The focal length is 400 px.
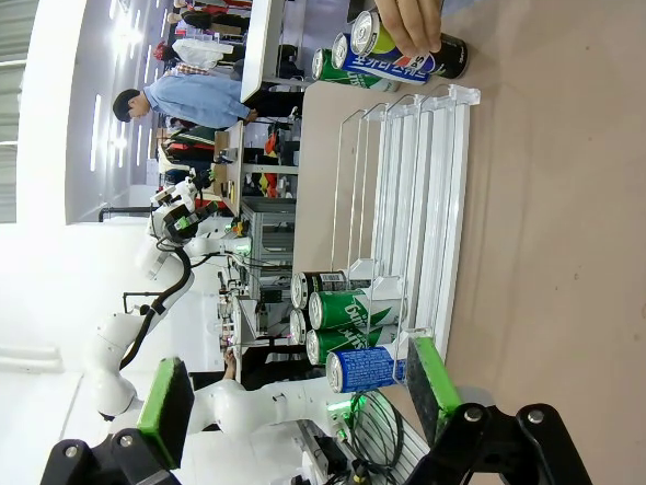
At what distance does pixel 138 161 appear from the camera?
616.7cm

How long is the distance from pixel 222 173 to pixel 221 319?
3.459 ft

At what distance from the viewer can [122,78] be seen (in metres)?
4.89

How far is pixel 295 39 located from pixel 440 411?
4.71 m

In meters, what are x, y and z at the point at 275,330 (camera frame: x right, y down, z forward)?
(-0.421, 0.772, 3.454)

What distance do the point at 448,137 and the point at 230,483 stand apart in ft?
9.72

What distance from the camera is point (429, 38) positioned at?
1.175ft

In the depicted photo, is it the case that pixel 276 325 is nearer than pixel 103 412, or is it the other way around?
pixel 103 412

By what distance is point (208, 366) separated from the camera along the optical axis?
283.0cm

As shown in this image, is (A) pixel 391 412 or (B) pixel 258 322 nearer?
(A) pixel 391 412

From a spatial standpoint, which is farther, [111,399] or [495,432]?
[111,399]

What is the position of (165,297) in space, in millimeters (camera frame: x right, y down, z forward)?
(-434, 151, 1041)

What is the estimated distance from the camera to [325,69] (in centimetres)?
54.8

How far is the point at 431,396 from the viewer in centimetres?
11.1

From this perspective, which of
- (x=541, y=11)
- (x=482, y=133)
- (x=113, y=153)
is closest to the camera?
(x=541, y=11)

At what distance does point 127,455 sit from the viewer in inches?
3.50

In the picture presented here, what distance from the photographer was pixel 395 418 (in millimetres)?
860

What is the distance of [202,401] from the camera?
0.97 metres

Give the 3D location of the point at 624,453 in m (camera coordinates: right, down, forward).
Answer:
(0.253, 0.177, 0.230)

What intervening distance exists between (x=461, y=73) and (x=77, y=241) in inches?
162.28

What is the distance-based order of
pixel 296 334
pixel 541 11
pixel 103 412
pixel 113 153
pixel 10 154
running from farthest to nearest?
pixel 113 153
pixel 10 154
pixel 103 412
pixel 296 334
pixel 541 11

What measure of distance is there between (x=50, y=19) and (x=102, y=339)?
4.17 metres

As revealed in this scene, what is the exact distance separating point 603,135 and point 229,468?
3229 millimetres
